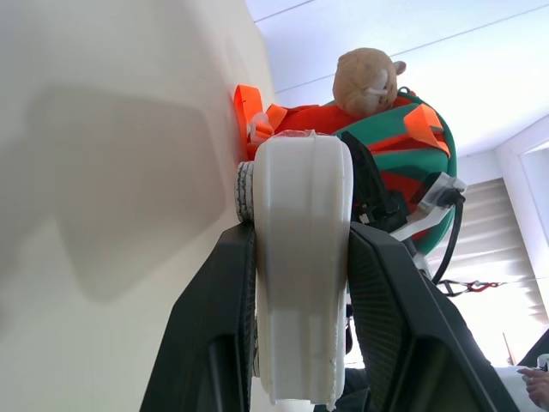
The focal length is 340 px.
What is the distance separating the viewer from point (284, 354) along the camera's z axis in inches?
4.06

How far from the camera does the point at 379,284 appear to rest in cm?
7.1

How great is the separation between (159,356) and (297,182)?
5.2cm

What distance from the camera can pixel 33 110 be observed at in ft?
0.384

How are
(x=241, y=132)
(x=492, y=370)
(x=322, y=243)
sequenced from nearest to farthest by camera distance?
(x=492, y=370) → (x=322, y=243) → (x=241, y=132)

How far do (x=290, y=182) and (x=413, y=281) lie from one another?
0.039 metres

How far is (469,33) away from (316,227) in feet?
3.249

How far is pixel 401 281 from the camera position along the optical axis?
67 mm

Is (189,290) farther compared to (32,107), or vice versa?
(32,107)

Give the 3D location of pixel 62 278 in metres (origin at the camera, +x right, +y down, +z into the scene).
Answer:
(-0.072, 0.024, 0.113)

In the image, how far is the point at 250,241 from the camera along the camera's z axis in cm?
8.4

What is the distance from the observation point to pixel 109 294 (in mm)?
130

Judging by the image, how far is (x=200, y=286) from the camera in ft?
0.232

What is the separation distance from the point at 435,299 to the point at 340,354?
0.047 meters

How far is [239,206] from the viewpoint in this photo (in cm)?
10.1

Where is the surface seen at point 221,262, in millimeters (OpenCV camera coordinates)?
(-12, 12, 75)

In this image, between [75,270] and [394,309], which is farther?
[75,270]

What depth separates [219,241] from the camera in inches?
3.31

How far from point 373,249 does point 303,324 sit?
0.035 meters

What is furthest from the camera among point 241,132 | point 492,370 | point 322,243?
point 241,132

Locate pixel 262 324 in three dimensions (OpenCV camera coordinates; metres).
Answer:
(-0.004, 0.036, 0.102)

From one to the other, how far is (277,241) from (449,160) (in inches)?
12.12

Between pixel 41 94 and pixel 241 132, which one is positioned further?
pixel 241 132
